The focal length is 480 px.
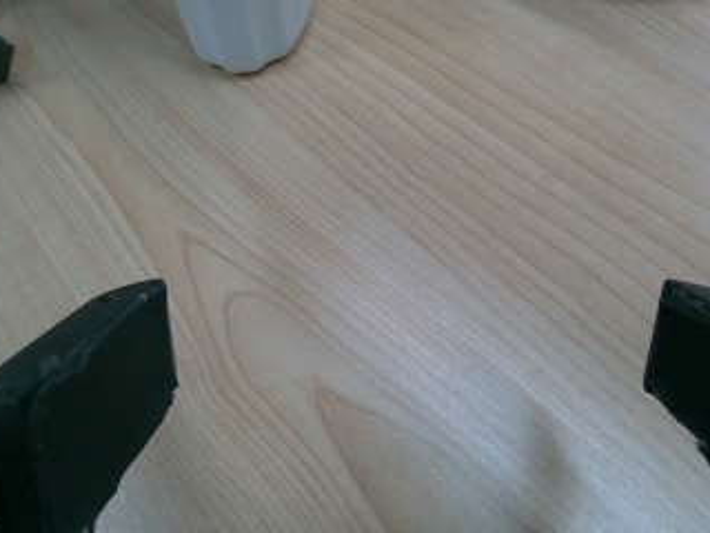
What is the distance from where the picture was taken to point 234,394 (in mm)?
137

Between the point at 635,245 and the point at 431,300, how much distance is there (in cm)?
6.9

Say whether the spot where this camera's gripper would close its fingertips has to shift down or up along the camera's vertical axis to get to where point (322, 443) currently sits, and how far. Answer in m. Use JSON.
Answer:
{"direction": "down", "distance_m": 0.039}

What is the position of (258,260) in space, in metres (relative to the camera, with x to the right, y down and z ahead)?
(-0.031, -0.002, 0.158)

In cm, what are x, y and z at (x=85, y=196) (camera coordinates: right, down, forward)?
(-10.1, -2.6, 18.1)

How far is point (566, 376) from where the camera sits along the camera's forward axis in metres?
0.13

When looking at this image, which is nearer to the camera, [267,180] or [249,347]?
[249,347]

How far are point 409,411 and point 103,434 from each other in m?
0.08

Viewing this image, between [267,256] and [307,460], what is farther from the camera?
[267,256]

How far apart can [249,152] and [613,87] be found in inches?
5.73

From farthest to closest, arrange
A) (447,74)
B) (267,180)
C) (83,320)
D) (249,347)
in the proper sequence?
(447,74)
(267,180)
(249,347)
(83,320)

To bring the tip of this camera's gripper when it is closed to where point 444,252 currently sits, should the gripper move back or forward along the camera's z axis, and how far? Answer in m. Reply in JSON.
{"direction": "forward", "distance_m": 0.043}

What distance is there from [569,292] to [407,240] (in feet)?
0.17

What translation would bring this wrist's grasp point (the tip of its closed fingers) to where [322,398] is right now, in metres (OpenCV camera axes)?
(-0.020, 0.028, 0.022)

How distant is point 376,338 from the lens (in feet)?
0.47

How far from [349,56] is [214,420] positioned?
157 mm

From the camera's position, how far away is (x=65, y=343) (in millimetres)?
64

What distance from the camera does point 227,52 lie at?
19.6cm

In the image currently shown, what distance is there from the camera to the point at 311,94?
197mm

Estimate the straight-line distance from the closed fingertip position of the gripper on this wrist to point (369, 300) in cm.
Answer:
3.7

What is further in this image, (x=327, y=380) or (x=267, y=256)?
(x=267, y=256)

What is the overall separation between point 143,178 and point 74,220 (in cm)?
2.8

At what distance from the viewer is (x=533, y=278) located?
149 millimetres

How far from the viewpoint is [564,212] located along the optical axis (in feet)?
0.53

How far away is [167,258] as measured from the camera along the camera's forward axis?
0.532 feet

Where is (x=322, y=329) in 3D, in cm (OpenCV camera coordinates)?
(-1.0, 1.9, 14.5)

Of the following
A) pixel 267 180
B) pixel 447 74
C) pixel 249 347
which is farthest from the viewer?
pixel 447 74
